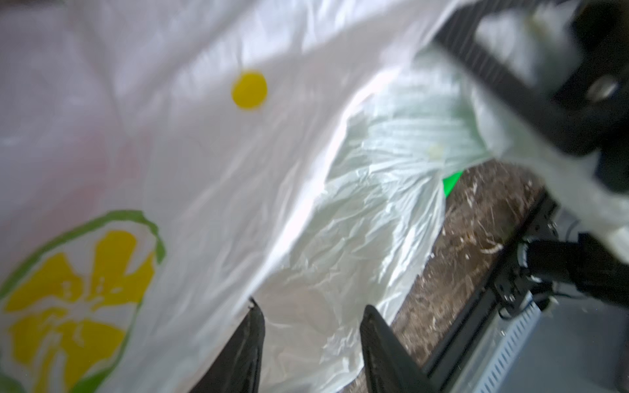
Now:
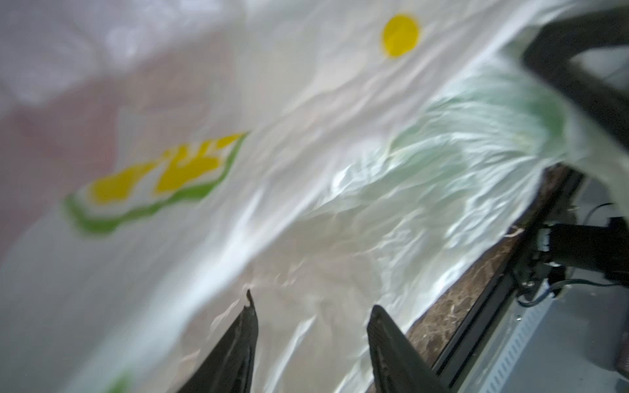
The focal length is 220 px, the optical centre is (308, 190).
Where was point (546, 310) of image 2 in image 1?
[533, 325]
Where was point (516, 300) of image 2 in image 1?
[498, 313]
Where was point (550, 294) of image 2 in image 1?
[534, 307]
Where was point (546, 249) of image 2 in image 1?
[525, 263]
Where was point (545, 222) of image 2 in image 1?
[524, 238]
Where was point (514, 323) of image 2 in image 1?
[498, 337]
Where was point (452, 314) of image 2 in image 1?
[434, 327]
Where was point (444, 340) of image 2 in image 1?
[427, 352]
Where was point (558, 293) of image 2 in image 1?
[545, 308]
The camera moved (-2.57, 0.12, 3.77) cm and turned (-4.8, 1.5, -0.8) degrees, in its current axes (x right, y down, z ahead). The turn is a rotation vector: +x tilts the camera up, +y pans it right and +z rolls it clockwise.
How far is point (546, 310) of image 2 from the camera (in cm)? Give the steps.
Same point in image 1: (533, 325)
Lens distortion: small, but non-square pixels can throw off triangulation
Depth: about 37.6 cm
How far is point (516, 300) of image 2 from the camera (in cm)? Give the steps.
Same point in image 1: (498, 313)
Lens distortion: small, but non-square pixels can throw off triangulation
Depth: about 34.8 cm
